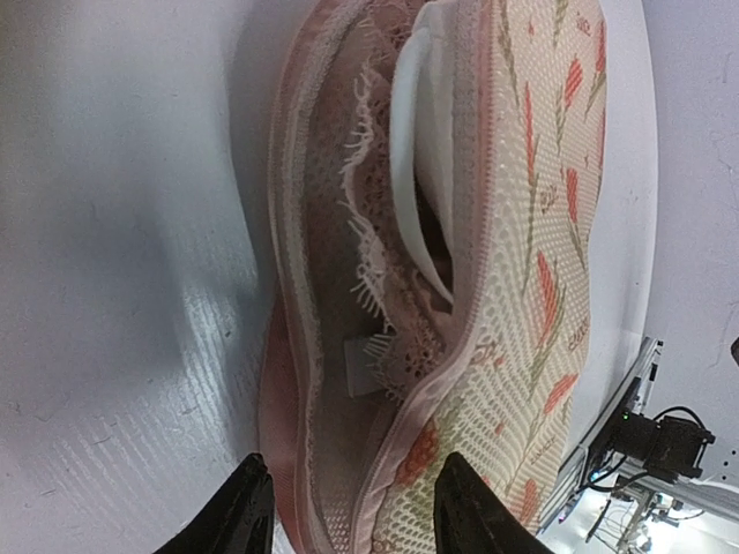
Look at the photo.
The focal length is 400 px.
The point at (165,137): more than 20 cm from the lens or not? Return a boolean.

False

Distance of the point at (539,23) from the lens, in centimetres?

Roughly 9.3 cm

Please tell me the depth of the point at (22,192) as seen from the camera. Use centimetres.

Roughly 7.7 cm

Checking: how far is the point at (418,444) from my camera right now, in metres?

Roughly 0.093 m

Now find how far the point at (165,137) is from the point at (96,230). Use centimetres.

Roughly 3.3 cm

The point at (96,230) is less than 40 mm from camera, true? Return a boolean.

False

